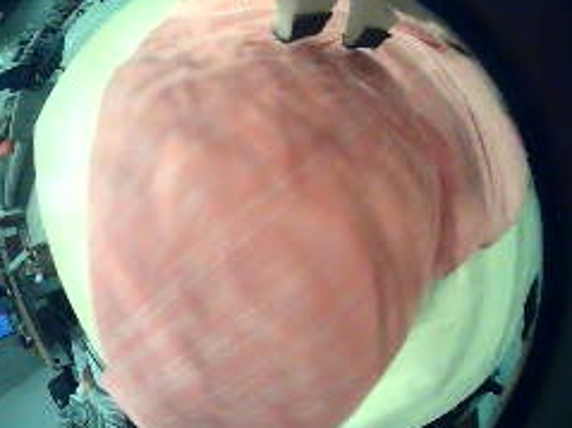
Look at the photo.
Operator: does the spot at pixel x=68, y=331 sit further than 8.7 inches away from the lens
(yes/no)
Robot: Yes
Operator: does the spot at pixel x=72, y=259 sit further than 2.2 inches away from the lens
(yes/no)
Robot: Yes
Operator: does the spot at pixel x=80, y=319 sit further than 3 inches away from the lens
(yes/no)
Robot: Yes
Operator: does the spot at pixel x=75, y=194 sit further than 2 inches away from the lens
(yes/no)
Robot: Yes
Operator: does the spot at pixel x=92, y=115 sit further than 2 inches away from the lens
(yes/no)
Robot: Yes
